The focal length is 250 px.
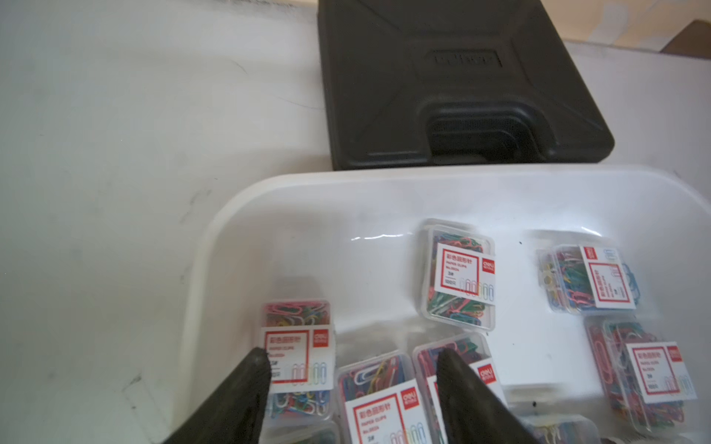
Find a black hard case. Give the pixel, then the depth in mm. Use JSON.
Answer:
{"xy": [443, 96], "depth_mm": 191}

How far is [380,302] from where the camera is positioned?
0.196 metres

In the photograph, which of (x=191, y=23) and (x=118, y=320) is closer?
(x=118, y=320)

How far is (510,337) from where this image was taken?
0.194m

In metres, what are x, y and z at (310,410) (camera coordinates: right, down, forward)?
(-0.027, 0.108, 0.152)

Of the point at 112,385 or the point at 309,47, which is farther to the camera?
the point at 309,47

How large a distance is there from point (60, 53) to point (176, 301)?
0.907 ft

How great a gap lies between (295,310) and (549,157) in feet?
0.708

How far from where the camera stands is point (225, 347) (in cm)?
14.3

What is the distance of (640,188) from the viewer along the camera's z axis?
0.187 metres

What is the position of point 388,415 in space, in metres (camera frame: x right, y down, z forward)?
(0.020, 0.111, 0.151)

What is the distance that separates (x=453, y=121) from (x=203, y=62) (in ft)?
0.860

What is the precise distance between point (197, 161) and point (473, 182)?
9.18 inches

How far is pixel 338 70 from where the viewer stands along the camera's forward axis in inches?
7.60

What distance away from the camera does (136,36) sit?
0.873 ft

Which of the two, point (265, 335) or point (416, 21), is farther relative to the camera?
point (416, 21)

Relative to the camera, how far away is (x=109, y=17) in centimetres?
27.1

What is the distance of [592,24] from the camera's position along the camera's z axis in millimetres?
342
